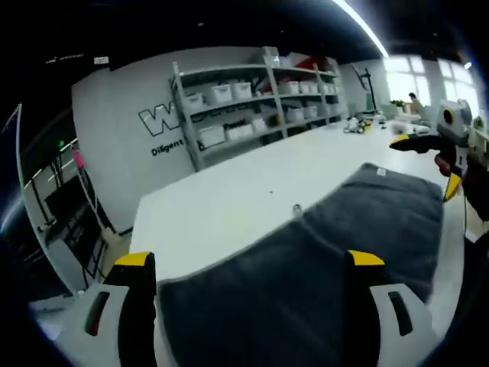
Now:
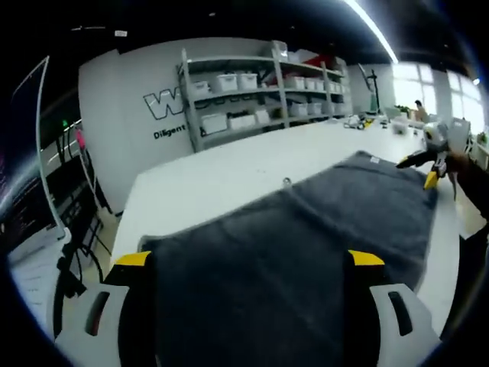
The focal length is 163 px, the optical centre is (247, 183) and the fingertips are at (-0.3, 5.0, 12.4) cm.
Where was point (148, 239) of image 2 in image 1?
[164, 283]
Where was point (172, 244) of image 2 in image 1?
[190, 289]
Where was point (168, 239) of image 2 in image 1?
[185, 283]
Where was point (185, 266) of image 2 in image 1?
[204, 310]
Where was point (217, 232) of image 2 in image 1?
[233, 273]
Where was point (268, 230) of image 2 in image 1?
[284, 269]
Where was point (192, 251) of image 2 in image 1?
[210, 294]
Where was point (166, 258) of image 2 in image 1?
[186, 303]
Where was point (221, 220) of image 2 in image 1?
[236, 259]
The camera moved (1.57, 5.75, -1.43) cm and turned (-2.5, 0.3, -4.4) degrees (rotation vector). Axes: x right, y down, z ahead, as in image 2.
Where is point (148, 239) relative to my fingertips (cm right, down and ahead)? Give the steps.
In image 1: (164, 283)
Lens distortion: too large to triangulate
Estimated depth ~ 25.4 cm
Right of the camera ~ -18.8 cm
Down from the camera ~ 10.6 cm
Offset = (right, down, depth) - fingertips = (-18.8, 10.6, 25.4) - (-0.3, 5.0, 12.4) = (-18.5, 5.6, 13.0) cm
Between the fingers? no
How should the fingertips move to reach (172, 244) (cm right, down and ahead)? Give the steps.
In image 1: (190, 289)
Lens distortion: too large to triangulate
Estimated depth ~ 24.7 cm
Right of the camera ~ -13.0 cm
Down from the camera ~ 10.6 cm
Offset = (right, down, depth) - fingertips = (-13.0, 10.6, 24.7) - (-0.3, 5.0, 12.4) = (-12.7, 5.6, 12.3) cm
Between the fingers? no
